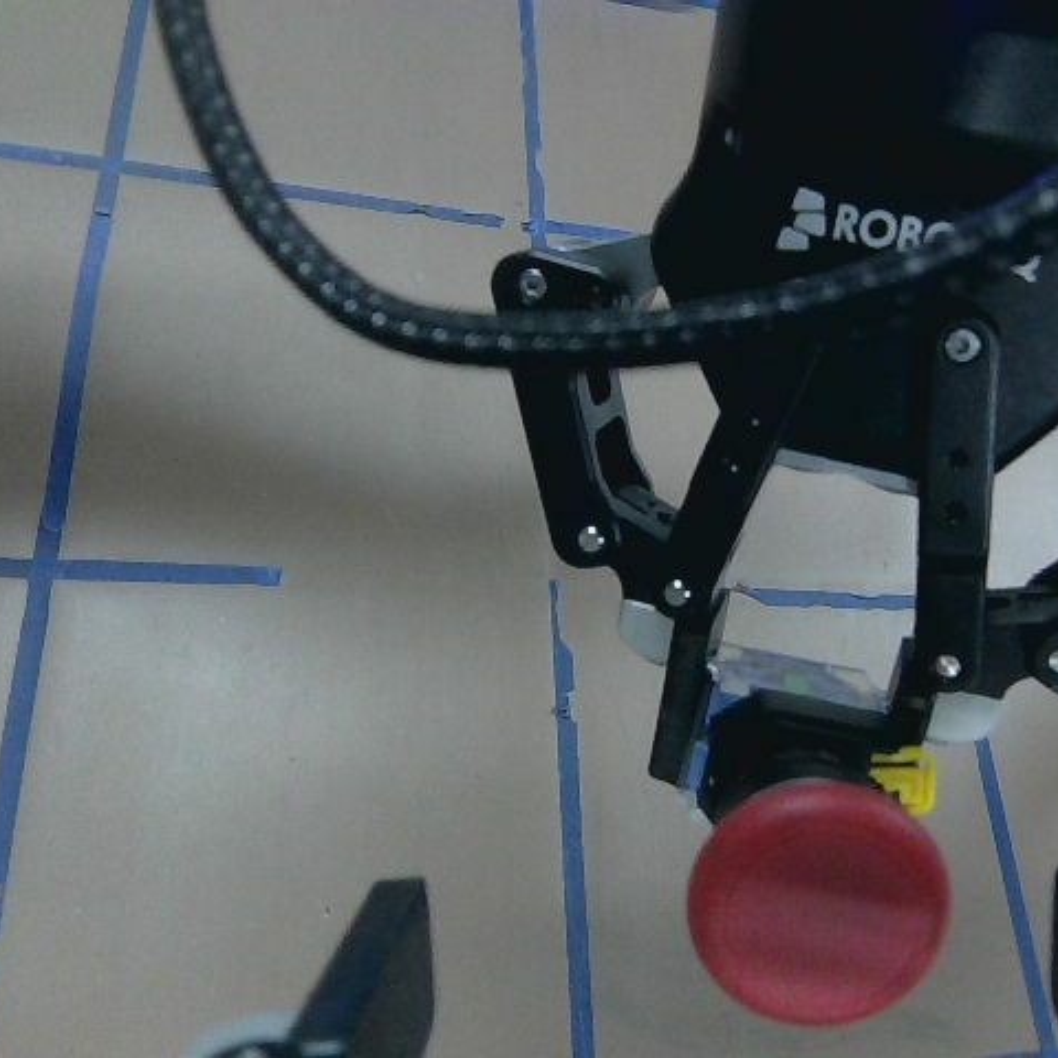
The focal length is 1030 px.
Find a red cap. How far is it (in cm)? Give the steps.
Pixel: (816, 893)
Endpoints: (686, 902), (951, 902)
Apparent span = 951 - 686 = 265 px
Physical span ≈ 3.9 cm
Depth = focal length * physical span / apparent span = 1030 * 3.9 / 265 = 15.2 cm
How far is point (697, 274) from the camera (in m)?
0.174
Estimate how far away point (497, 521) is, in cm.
54.4
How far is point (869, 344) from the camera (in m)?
0.169
